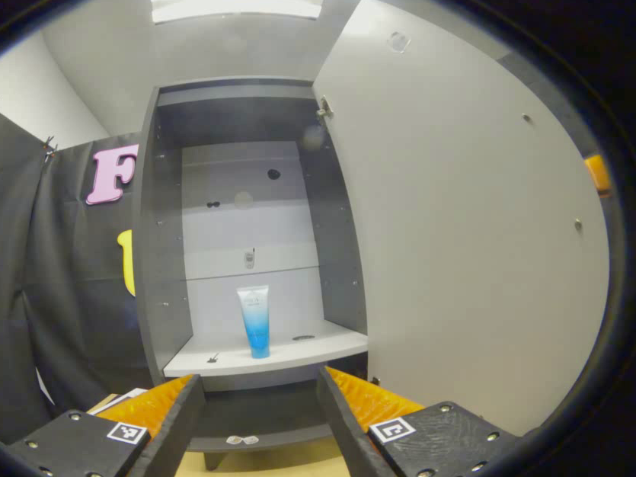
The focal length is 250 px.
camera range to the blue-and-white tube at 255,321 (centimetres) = 37
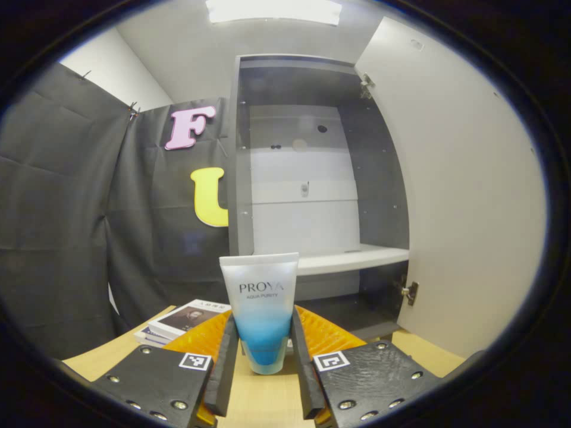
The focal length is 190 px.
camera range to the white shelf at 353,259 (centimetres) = 35
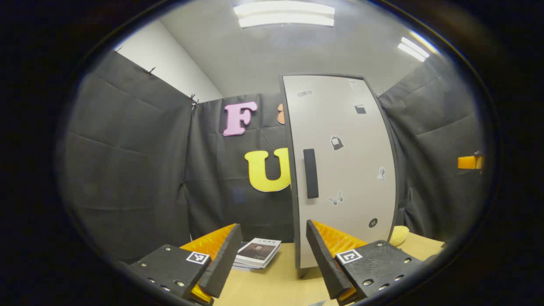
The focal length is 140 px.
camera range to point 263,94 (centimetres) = 120
